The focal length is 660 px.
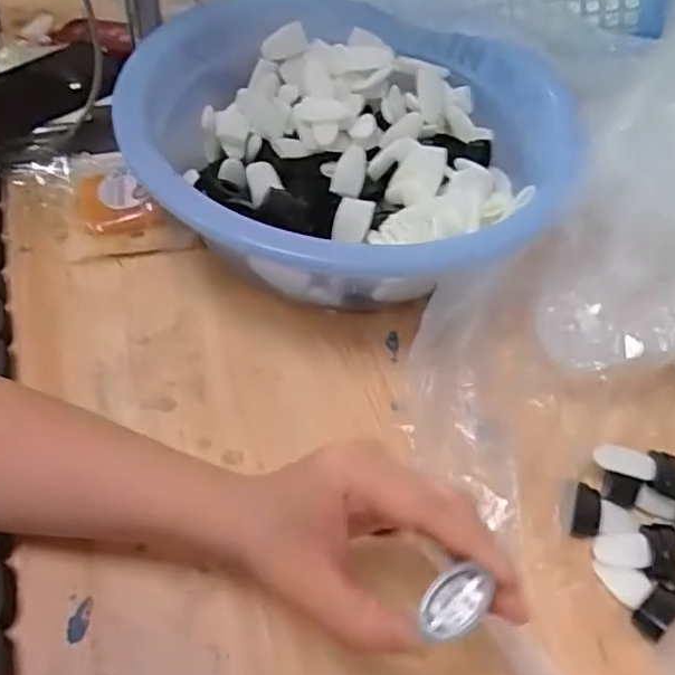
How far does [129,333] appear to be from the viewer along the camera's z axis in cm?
48.0

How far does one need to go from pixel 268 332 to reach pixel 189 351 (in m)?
0.06

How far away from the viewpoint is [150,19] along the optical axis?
554 mm

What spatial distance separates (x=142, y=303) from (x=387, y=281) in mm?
193

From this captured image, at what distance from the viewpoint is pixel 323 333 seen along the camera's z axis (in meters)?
0.50

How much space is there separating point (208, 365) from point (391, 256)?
0.16 metres

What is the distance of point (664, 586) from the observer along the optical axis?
1.260 ft

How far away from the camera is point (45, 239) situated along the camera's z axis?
0.52 metres

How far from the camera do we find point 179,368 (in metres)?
0.47

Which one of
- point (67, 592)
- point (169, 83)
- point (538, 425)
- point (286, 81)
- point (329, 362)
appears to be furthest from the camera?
point (286, 81)

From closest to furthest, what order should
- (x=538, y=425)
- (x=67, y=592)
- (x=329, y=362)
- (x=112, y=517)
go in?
(x=112, y=517) → (x=67, y=592) → (x=538, y=425) → (x=329, y=362)

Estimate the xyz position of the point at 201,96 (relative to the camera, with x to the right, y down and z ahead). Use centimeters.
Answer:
(-12.0, -21.3, 57.6)

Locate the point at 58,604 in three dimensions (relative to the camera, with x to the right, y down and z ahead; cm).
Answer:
(-15.3, 14.6, 36.3)

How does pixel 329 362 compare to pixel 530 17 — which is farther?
pixel 530 17

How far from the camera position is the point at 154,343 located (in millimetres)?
478

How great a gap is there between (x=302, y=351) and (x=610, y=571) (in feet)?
0.80

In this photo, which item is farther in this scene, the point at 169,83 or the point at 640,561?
the point at 169,83

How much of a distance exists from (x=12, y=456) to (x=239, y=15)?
470mm

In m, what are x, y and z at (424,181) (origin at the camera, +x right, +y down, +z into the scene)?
(0.071, -0.129, 0.541)

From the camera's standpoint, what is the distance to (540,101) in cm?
57.3

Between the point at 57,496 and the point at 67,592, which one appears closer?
the point at 57,496

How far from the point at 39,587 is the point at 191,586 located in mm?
84

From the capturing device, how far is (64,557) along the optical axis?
378mm
